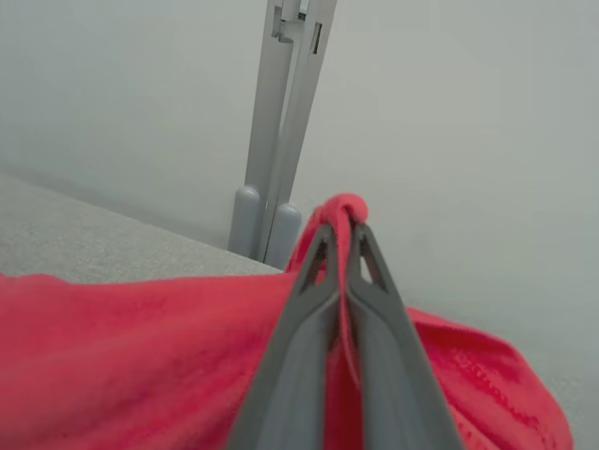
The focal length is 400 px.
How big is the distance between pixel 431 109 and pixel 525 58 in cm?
11.4

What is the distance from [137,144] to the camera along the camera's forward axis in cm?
61.6

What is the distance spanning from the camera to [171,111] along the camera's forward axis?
1.868ft

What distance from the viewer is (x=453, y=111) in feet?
1.506

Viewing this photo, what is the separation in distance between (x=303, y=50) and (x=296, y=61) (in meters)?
0.017

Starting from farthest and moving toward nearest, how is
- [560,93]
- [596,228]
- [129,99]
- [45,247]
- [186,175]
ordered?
[186,175]
[129,99]
[596,228]
[560,93]
[45,247]

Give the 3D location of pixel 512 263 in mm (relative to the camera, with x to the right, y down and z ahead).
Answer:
(310, 57, 558)

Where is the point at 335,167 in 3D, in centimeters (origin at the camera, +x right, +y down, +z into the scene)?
(5.1, -8.1, 54.5)

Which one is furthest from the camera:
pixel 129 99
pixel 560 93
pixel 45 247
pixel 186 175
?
pixel 186 175

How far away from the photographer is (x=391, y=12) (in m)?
0.416

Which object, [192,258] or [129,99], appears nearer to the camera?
[192,258]

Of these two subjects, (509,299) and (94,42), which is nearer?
(94,42)

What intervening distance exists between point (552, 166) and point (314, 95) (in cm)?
31.1

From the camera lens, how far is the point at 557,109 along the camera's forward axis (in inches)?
16.79

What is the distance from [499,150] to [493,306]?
268 mm

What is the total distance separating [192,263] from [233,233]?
303 millimetres

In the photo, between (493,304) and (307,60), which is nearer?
(307,60)

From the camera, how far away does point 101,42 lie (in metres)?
0.535

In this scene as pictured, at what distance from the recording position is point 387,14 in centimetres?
41.8

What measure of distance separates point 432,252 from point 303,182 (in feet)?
0.716

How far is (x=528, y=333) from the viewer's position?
62.2 centimetres

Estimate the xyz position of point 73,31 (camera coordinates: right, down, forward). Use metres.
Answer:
(-0.308, -0.263, 0.534)

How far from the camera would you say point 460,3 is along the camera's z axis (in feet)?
1.291
